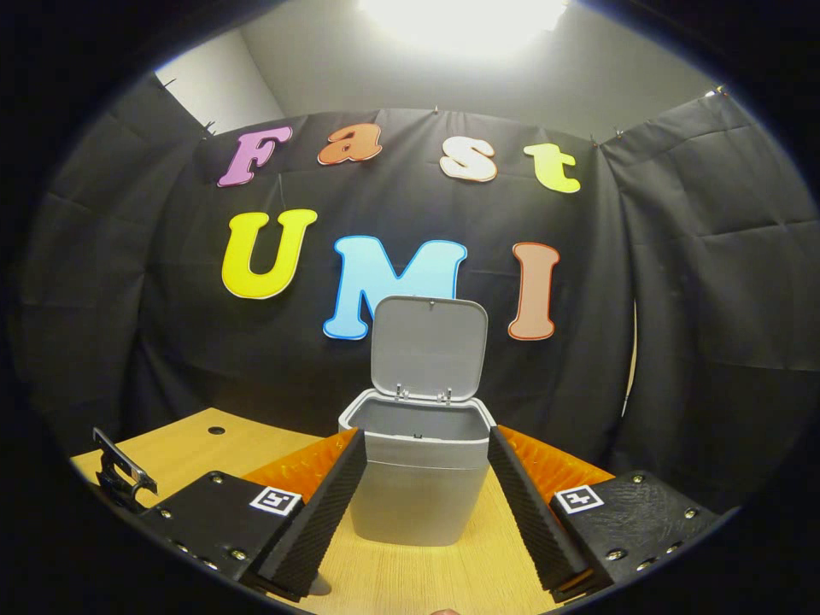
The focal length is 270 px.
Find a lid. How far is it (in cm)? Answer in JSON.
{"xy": [426, 330], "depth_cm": 44.8}
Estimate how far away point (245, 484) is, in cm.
6.1
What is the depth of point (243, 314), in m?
0.65
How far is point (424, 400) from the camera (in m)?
0.45
